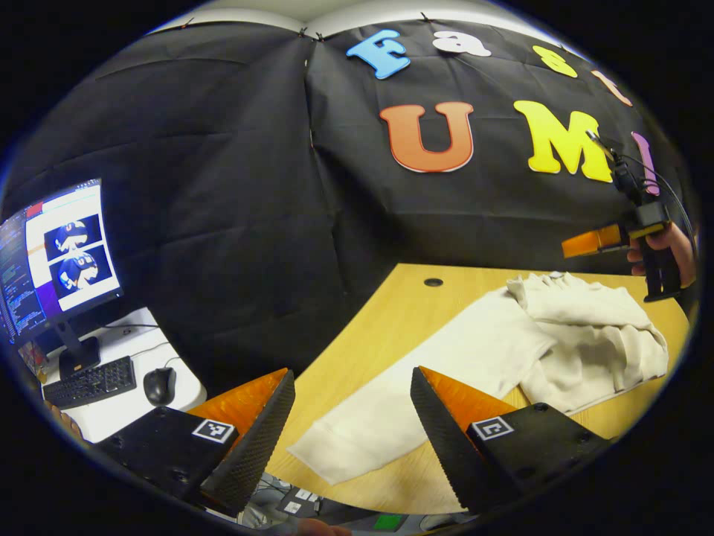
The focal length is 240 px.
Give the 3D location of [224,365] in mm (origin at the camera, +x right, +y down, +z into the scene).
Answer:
(-446, 372, 650)

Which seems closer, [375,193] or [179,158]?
[179,158]

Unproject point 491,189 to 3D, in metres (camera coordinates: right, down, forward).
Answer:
(0.423, -0.282, 0.624)

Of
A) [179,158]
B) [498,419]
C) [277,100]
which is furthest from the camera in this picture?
[277,100]

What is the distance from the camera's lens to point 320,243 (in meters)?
0.815

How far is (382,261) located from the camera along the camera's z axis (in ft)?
2.800

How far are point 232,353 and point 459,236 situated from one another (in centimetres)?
86.8

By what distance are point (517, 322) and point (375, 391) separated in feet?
0.962

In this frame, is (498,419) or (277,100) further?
(277,100)

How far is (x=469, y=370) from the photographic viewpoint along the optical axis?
285 mm

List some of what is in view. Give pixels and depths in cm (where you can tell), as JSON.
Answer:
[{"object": "table", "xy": [394, 313], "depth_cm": 49.4}, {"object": "cream garment", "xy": [573, 335]}]

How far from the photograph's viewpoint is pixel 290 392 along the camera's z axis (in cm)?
12.6

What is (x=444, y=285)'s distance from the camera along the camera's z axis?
0.615 meters

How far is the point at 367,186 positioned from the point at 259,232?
1.308 ft

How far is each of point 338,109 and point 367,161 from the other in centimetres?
27.2

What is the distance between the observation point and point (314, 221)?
0.787m

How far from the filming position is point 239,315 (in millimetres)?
672

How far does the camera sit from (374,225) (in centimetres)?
81.9
